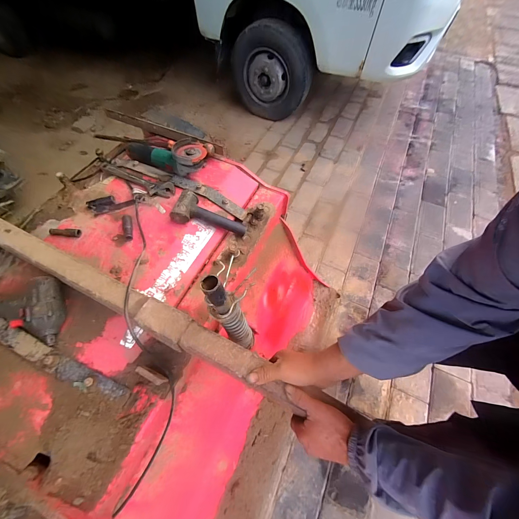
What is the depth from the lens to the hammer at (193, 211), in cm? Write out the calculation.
Edge pixels: (178, 198), (242, 236)
Actual size parallel to the image plane ≈ 22.1 cm
Apparent size = √((242 − 178)² + (236 − 198)²) = 74 px
Focal length ≈ 250 px
Distance = focal length × actual size / apparent size = 250 × 22.1 / 74 = 74.7 cm
